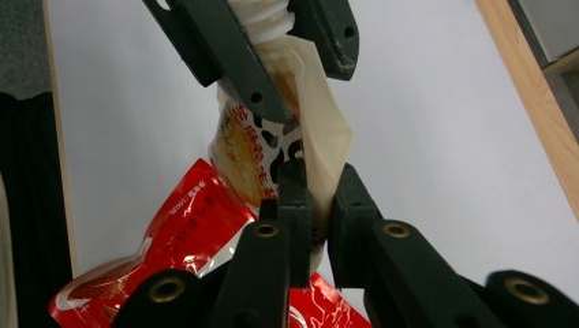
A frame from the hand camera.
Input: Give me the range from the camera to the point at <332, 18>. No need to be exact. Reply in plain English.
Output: The depth is 7 centimetres.
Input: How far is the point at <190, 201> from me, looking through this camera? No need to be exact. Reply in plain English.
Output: I'd estimate 24 centimetres.
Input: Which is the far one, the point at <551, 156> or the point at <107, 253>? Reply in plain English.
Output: It's the point at <551, 156>.
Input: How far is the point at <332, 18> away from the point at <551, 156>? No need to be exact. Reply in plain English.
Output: Approximately 44 centimetres.
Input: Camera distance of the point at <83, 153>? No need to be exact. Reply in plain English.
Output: The camera is 25 centimetres from the point at <83, 153>.
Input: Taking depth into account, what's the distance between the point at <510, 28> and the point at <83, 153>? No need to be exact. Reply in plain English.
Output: It's about 56 centimetres.
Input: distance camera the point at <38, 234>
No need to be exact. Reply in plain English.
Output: It's 29 centimetres away.
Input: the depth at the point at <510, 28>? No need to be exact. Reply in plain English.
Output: Estimated at 43 centimetres.
